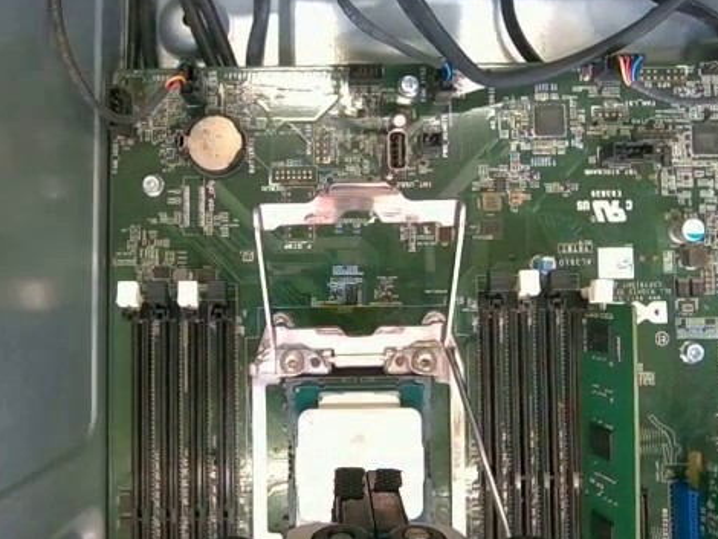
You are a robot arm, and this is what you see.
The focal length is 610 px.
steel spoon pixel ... not in view
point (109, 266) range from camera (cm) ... 21.7
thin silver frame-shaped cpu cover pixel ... (361, 209)
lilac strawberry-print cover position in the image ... no lilac strawberry-print cover in view
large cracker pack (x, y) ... not in view
